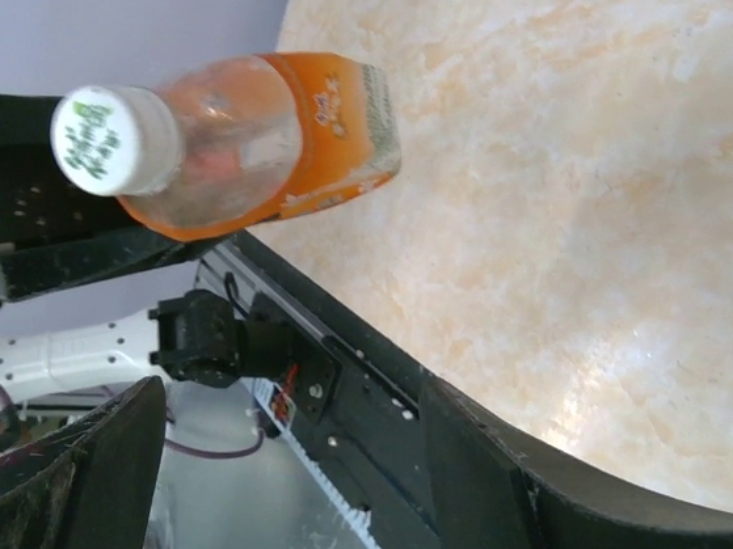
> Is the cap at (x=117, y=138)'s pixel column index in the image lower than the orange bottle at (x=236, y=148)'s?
yes
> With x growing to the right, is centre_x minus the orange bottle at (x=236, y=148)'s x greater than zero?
yes
